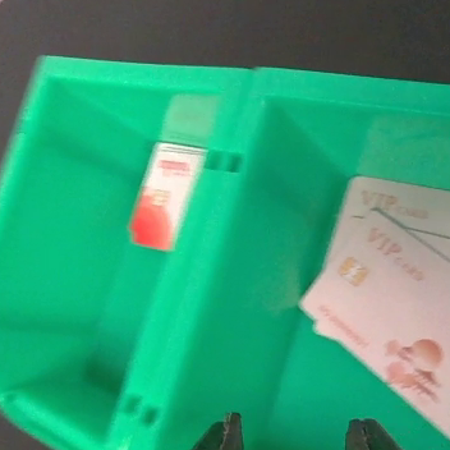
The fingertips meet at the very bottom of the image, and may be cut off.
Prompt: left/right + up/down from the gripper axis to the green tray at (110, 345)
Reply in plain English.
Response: The in-plane displacement from the gripper axis to the green tray at (110, 345) amounts to 10.0cm to the left and 8.8cm down.

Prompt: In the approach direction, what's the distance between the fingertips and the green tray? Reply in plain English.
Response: Depth-wise, along the approach, the green tray lies in front of the fingers by 16.0cm.

